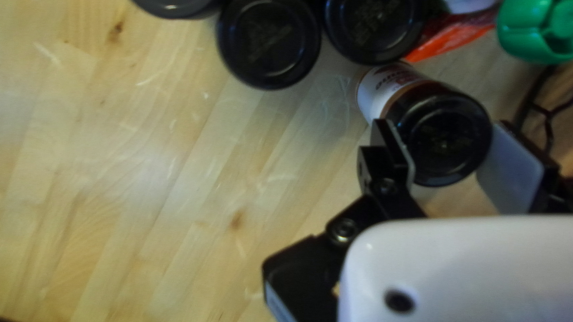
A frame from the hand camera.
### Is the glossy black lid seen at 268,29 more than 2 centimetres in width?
Yes

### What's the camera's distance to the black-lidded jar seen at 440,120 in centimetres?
14.8

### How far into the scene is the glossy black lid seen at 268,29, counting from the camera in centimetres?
14.3

